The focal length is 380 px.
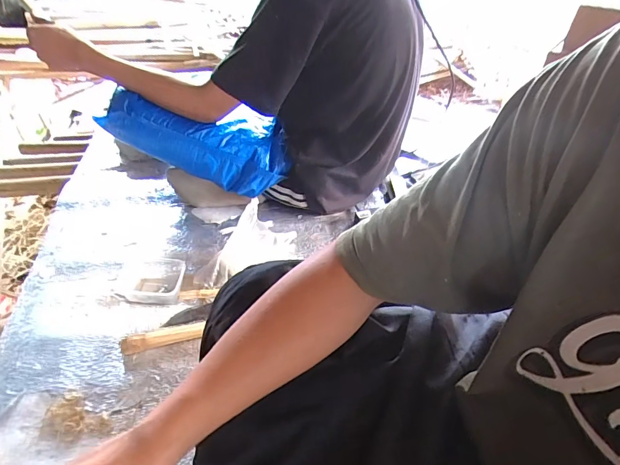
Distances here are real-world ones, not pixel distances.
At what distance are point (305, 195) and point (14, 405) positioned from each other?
605 millimetres

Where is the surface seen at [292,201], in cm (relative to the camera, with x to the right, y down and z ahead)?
(-4.1, -7.2, 87.3)

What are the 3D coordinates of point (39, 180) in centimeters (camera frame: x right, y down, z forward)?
(-68.9, -13.3, 97.8)

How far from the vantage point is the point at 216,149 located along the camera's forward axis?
0.78 meters

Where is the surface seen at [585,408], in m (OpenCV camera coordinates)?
(0.193, 0.123, 0.268)

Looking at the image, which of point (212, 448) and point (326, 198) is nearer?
point (212, 448)

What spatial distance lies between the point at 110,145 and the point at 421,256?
3.392ft

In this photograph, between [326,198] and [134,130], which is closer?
[134,130]

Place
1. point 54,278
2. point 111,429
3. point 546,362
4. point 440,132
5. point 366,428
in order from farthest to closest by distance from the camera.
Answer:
1. point 440,132
2. point 54,278
3. point 111,429
4. point 366,428
5. point 546,362

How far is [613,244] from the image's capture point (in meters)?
0.22

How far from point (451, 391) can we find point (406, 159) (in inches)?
30.48

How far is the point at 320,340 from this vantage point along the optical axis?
0.35m

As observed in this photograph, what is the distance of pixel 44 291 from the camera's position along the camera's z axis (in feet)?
2.28

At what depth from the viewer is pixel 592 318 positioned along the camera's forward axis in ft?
0.83

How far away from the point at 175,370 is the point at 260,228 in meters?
0.31

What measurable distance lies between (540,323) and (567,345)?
0.085ft

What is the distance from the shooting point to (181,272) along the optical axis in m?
0.71

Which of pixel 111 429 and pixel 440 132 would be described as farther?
pixel 440 132

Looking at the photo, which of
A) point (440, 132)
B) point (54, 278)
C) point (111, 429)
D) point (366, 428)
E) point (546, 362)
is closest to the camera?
point (546, 362)

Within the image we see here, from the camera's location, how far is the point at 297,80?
2.319 feet

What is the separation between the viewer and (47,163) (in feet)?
3.44

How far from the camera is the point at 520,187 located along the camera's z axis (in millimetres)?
249

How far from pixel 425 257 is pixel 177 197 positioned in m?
0.75
